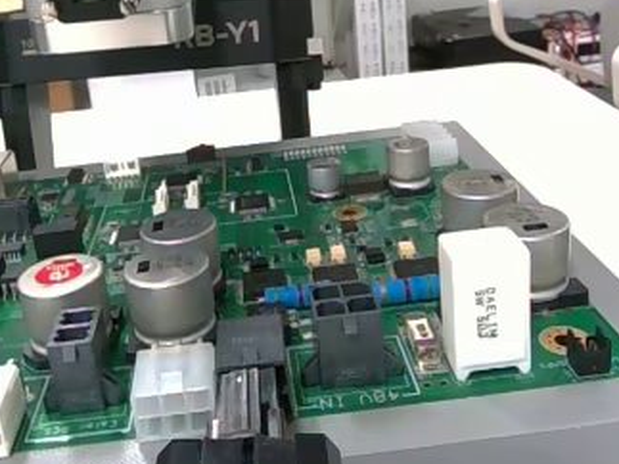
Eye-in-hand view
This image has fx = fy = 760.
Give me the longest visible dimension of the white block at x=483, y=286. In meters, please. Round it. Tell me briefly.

A ruler laid along the white block at x=483, y=286 would read about 0.03 meters.

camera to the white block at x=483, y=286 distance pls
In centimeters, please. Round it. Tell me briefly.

Looking through the camera, the white block at x=483, y=286 is about 14 centimeters away.

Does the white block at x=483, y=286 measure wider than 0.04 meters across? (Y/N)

N

